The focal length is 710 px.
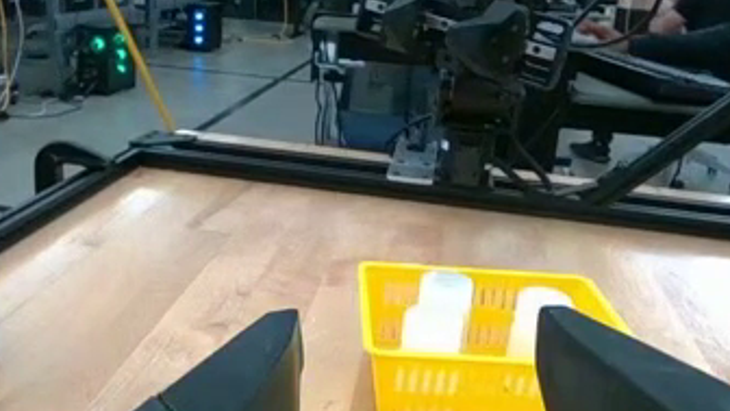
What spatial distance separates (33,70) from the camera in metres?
4.411

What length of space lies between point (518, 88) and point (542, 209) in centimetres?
21.8

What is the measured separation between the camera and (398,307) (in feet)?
1.526

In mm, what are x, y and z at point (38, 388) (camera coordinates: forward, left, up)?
(389, 183, -102)

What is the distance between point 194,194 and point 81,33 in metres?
4.213

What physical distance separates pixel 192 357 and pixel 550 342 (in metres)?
0.371

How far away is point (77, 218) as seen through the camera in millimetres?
630

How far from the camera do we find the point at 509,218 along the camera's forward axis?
739 mm

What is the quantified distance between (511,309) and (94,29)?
4.577 m

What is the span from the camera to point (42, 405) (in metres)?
0.374

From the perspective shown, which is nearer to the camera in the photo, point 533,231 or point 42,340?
point 42,340

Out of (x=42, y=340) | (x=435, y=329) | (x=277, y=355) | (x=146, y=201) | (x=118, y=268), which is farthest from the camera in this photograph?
(x=146, y=201)

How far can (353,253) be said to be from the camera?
615mm

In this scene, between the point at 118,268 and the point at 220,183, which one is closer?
the point at 118,268

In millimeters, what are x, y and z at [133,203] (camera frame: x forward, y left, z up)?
(680, 225, 2)

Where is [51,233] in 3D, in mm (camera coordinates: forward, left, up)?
(593, 267, -24)

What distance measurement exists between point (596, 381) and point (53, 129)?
13.192 ft

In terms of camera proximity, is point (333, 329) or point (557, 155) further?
point (557, 155)

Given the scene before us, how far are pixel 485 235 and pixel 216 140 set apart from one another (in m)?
0.365

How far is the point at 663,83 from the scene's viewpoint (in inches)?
44.54

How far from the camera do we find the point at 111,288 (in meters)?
0.511

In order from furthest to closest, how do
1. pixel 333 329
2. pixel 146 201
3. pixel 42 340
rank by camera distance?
1. pixel 146 201
2. pixel 333 329
3. pixel 42 340

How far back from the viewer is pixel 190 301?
0.505 m
